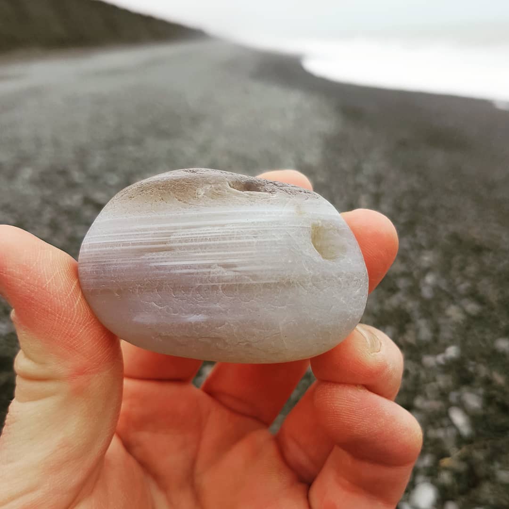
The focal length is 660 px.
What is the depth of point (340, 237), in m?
0.425
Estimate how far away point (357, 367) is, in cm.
43.8
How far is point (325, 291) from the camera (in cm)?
40.5
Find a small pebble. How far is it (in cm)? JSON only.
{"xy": [460, 421], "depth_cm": 61.9}
